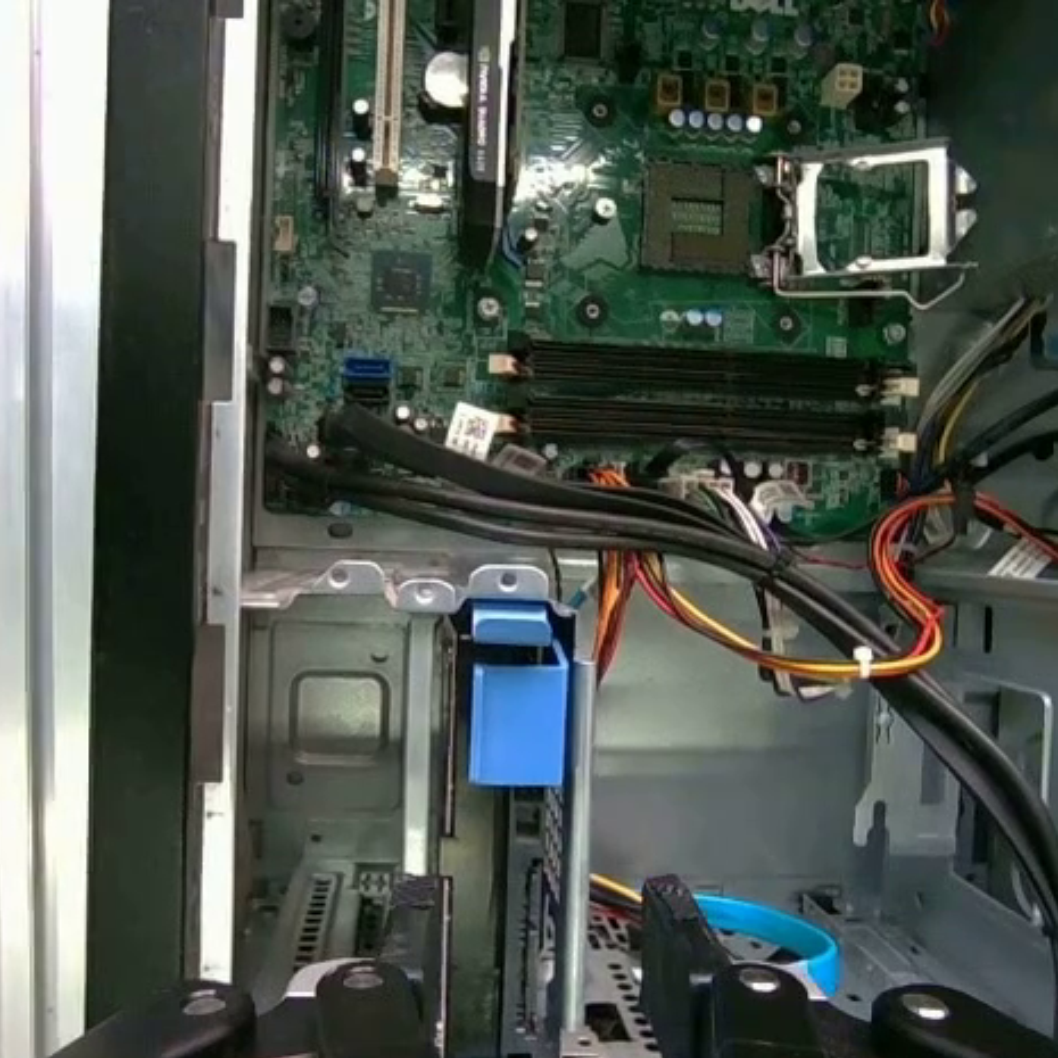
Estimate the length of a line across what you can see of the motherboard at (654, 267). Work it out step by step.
Real span ≈ 22.2 cm
Edges: (269, 267), (877, 267)
Span in the image = 877 − 269 = 608 px
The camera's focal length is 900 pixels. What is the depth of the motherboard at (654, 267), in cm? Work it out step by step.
Distance from the camera = focal length × real span ÷ span in the image = 900 × 22.2 ÷ 608 = 32.9 cm
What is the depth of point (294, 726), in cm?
34.2
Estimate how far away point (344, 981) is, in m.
0.10
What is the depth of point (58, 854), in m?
0.34
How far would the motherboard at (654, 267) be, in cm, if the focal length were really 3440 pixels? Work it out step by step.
Distance from the camera = focal length × real span ÷ span in the image = 3440 × 22.2 ÷ 608 = 125.6 cm
